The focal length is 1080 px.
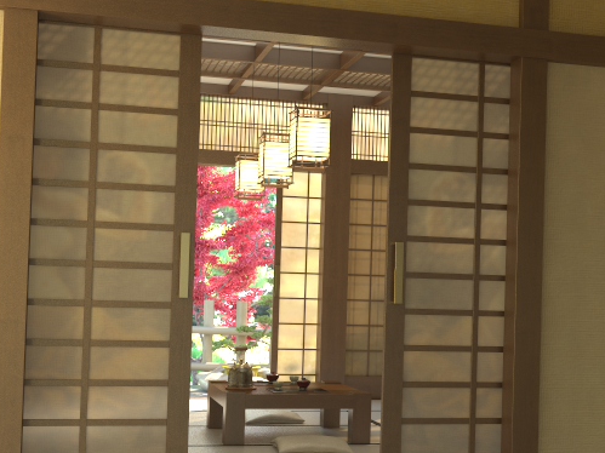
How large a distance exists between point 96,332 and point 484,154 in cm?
209

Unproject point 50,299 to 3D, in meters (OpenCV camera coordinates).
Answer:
(-1.13, 0.33, 4.93)

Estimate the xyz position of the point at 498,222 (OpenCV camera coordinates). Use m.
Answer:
(1.00, -0.02, 5.40)

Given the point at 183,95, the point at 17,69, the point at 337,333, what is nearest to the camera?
the point at 17,69

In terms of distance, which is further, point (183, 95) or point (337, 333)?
point (337, 333)

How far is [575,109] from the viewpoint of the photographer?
17.7ft

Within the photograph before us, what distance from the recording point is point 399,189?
529 centimetres

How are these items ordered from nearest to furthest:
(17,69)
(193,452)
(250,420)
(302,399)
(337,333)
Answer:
(17,69)
(193,452)
(302,399)
(250,420)
(337,333)

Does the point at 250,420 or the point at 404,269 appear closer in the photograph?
the point at 404,269

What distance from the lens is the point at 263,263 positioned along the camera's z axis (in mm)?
13717

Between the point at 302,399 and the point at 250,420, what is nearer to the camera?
the point at 302,399

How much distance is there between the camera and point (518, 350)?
17.0 feet

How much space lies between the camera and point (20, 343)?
15.5 feet

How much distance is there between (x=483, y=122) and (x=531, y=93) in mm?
286

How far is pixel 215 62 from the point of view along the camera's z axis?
9227 mm

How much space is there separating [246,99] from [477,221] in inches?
214

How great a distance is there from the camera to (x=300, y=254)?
34.9 ft

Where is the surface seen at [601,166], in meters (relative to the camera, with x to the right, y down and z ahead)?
(1.52, -0.31, 5.39)

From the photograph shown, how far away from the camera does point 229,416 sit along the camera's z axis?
7136mm

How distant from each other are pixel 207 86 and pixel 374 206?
6.53 ft

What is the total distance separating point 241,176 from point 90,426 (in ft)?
13.7

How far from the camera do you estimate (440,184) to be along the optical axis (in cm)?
535

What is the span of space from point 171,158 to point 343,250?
555cm
